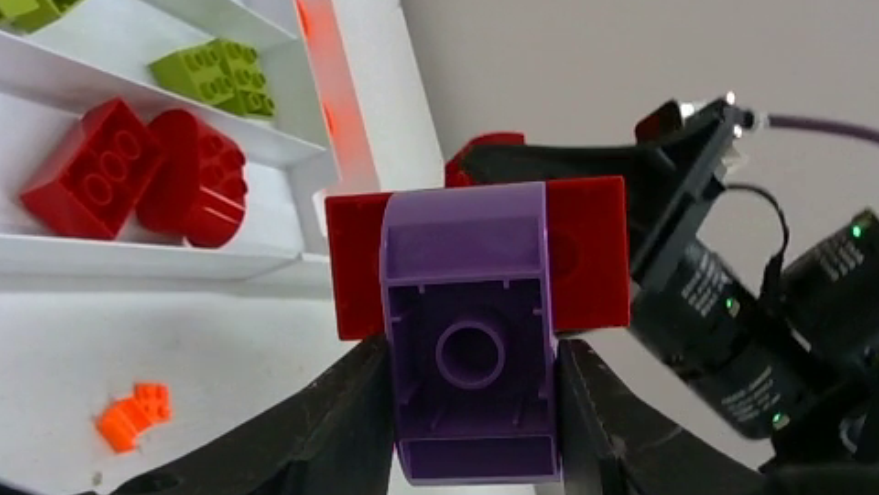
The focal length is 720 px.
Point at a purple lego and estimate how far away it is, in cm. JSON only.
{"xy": [466, 252], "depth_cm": 14.2}
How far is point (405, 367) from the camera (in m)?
0.144
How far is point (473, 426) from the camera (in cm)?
14.6
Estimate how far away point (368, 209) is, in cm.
15.8
